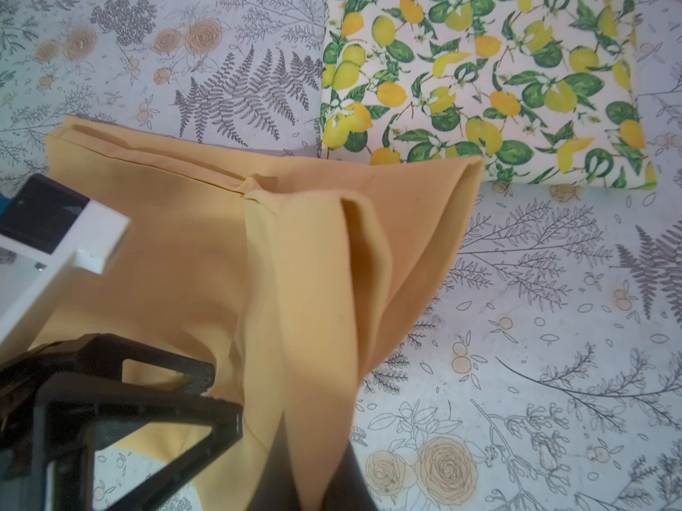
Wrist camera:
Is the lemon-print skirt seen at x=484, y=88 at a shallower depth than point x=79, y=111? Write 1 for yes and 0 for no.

1

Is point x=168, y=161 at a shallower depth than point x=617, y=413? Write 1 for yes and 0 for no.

0

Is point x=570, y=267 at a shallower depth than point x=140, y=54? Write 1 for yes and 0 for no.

1

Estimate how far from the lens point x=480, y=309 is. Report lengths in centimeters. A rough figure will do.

It's roughly 23 cm from the lens.

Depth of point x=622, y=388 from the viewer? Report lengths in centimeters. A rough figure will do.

The depth is 22 cm.

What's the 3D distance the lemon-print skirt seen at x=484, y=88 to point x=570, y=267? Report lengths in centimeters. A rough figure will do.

They're about 14 cm apart.

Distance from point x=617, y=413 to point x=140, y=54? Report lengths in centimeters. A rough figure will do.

My estimate is 50 cm.

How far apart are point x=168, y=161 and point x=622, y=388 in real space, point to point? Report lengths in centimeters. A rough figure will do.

I'd say 39 cm.

